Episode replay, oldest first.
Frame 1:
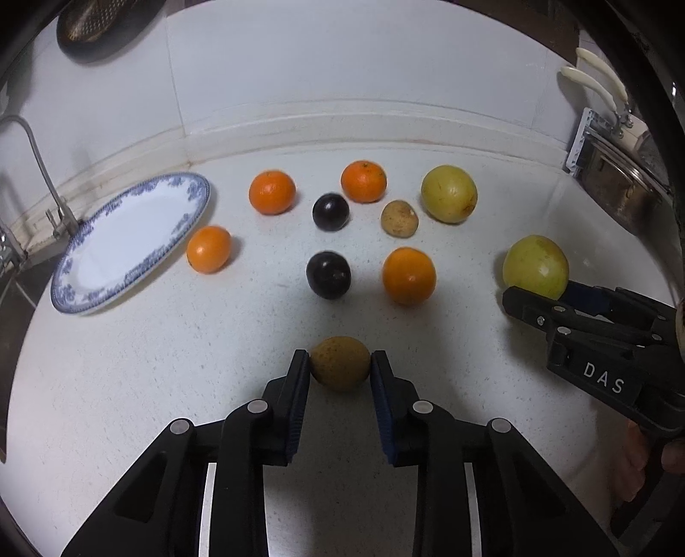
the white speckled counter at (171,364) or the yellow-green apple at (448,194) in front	the white speckled counter
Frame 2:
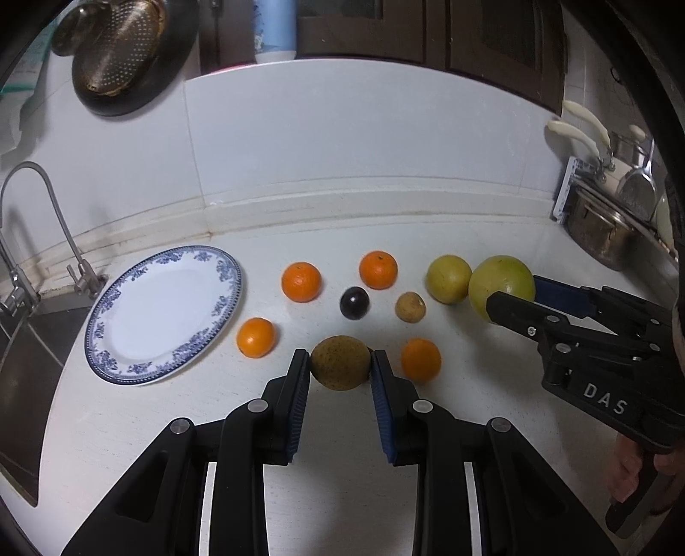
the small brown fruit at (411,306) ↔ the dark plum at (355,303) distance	51 mm
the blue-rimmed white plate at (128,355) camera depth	201 mm
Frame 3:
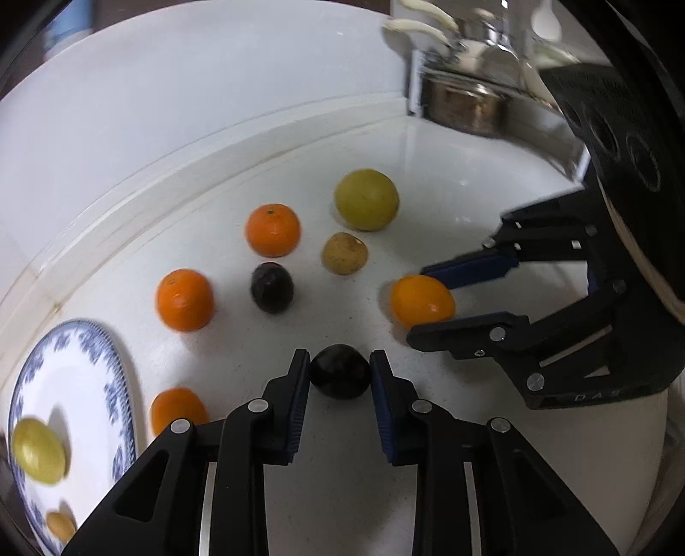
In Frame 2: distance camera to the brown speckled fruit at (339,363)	107 mm
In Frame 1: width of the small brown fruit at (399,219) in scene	28 mm
